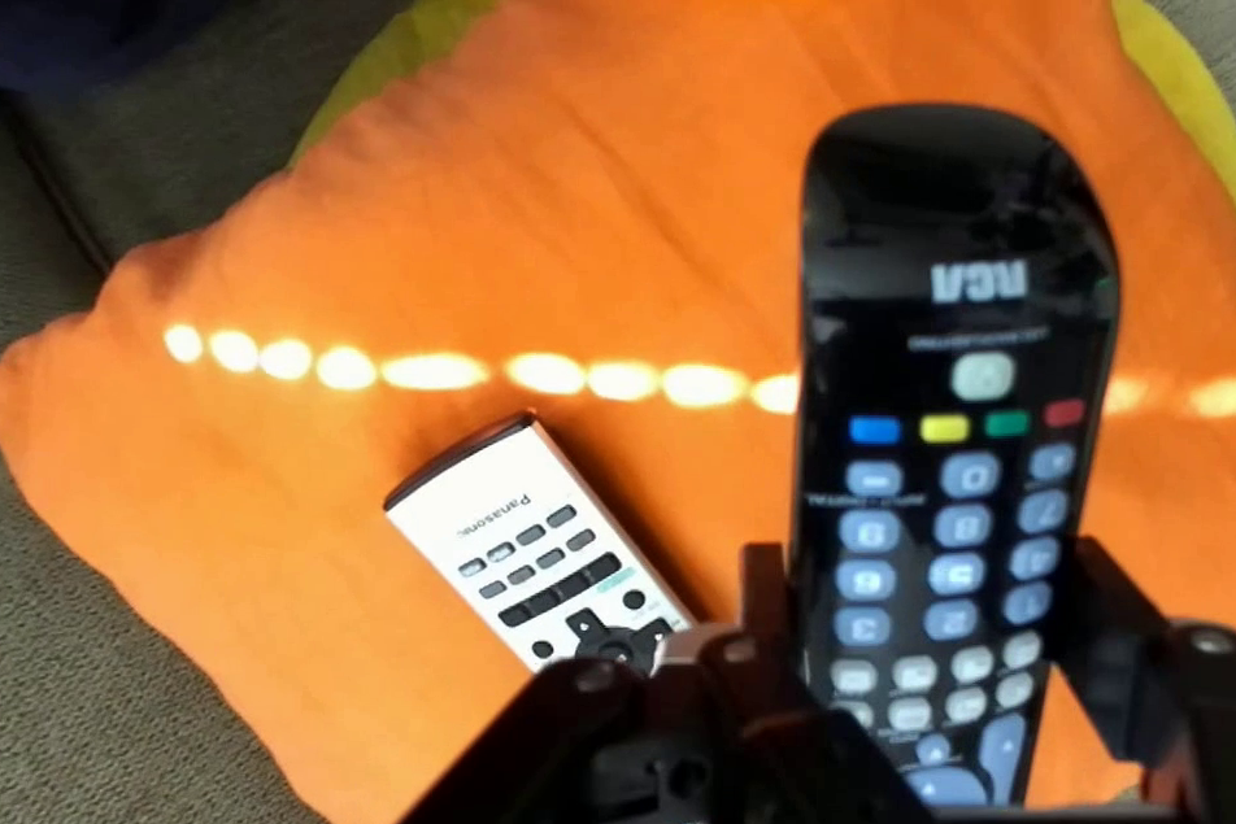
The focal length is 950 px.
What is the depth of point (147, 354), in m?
0.279
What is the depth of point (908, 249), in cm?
12.7
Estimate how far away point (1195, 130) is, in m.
0.314
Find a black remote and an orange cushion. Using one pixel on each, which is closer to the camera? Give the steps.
Black remote: pixel (960, 267), depth ~ 12.7 cm
Orange cushion: pixel (539, 209), depth ~ 25.0 cm
Depths: 12.7 < 25.0
Closer to the camera: black remote
